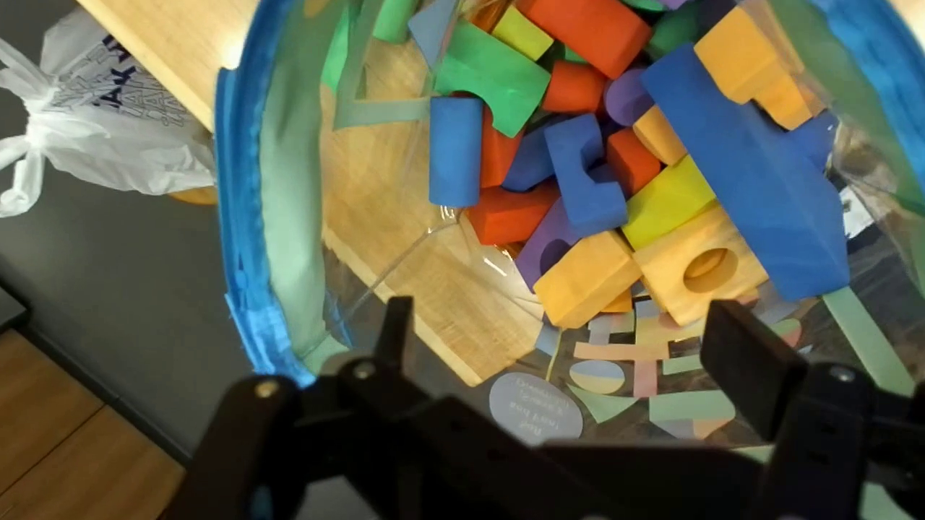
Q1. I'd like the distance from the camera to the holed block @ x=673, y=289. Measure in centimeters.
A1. 37.4cm

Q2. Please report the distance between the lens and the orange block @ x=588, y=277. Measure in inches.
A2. 15.3in

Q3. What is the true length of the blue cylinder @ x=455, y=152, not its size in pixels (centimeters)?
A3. 7.7cm

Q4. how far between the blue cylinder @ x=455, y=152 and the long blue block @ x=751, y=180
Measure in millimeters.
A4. 190mm

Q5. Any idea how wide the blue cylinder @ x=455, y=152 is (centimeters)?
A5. 3.7cm

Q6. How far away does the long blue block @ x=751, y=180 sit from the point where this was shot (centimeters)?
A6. 30.7cm

